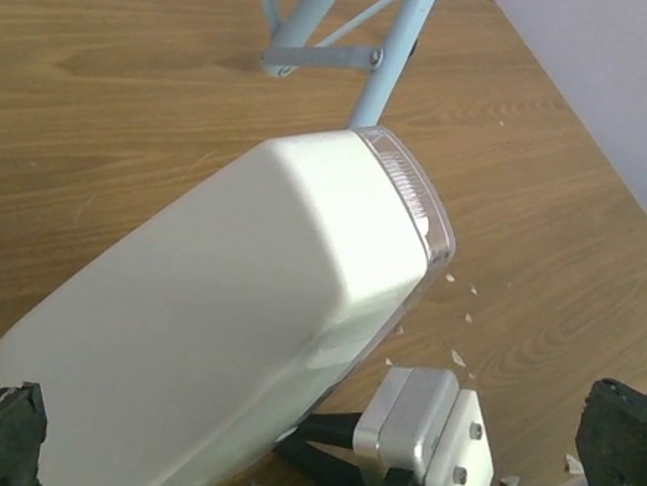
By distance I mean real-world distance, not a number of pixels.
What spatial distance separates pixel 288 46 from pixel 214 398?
0.285 meters

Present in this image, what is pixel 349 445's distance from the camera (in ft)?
0.875

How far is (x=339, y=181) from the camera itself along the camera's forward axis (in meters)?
0.118

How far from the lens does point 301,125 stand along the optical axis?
16.50 inches

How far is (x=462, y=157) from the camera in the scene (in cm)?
50.8

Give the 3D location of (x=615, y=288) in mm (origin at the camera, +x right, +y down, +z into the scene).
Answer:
(268, 41, 537)

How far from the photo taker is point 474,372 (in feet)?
1.293

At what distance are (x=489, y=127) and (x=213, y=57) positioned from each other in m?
0.284

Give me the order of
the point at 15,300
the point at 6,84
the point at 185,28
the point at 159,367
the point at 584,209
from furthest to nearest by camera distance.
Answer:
the point at 584,209 > the point at 185,28 > the point at 6,84 > the point at 15,300 > the point at 159,367

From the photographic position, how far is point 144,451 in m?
0.151

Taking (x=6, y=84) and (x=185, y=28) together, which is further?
(x=185, y=28)

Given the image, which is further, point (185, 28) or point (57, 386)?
point (185, 28)

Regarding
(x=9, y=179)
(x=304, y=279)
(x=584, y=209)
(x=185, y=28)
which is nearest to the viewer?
(x=304, y=279)

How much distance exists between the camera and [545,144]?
598 mm

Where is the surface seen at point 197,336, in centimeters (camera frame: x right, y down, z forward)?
(-2.9, 2.1, 13.2)

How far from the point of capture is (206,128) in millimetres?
370

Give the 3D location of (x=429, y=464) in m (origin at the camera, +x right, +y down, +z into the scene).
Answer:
(0.031, 0.065, 0.174)

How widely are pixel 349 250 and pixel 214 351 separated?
42 mm

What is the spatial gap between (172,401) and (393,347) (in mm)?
241

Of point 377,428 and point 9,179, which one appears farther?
point 9,179

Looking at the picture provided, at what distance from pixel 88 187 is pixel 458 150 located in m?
0.323

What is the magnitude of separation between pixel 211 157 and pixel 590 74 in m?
0.548

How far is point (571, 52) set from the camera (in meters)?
0.716
